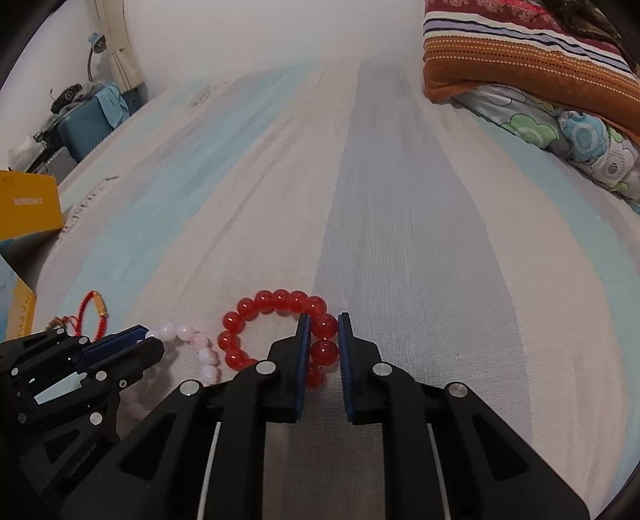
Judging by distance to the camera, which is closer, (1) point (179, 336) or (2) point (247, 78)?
(1) point (179, 336)

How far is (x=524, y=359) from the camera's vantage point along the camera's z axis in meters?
0.113

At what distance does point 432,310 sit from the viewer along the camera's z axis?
0.148 m

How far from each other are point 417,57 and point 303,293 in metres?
0.999

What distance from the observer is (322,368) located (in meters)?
0.128

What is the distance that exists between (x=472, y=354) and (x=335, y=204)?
17.1cm

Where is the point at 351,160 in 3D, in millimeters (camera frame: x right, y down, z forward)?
(38, -122, 284)

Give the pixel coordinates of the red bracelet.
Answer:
(279, 302)

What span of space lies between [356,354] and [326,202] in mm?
167

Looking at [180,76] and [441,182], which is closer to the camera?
[441,182]

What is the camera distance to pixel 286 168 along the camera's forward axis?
0.283 metres

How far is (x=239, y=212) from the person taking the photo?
0.232 metres

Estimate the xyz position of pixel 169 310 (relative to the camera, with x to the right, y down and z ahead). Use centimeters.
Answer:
(-11.6, 3.9, 16.1)

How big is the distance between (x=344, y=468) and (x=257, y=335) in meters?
0.095

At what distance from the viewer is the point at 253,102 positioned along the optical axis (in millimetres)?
520

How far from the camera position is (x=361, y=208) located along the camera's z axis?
220 millimetres

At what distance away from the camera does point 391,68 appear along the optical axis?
2.025 ft
